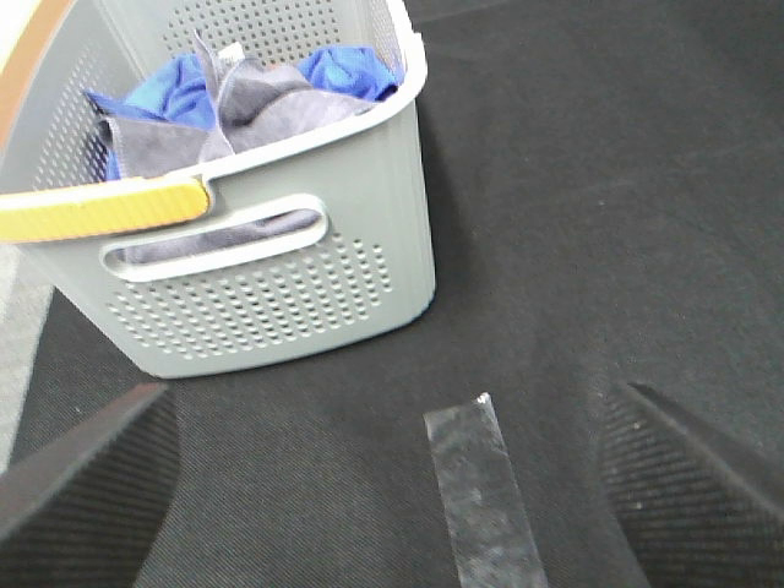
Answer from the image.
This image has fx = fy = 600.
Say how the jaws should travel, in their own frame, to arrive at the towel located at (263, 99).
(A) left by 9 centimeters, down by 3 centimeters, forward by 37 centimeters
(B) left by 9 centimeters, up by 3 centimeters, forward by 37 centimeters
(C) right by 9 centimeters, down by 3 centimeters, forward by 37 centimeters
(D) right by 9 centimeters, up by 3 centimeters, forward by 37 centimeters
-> B
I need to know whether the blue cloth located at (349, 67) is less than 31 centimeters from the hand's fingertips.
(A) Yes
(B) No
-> B
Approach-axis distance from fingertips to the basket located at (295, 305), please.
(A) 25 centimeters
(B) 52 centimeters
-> A
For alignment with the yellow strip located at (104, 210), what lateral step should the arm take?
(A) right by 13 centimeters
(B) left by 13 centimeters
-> B
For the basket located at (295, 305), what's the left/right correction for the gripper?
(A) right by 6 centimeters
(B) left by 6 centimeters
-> B
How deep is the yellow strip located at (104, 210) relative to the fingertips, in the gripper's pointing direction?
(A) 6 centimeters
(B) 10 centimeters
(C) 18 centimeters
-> C
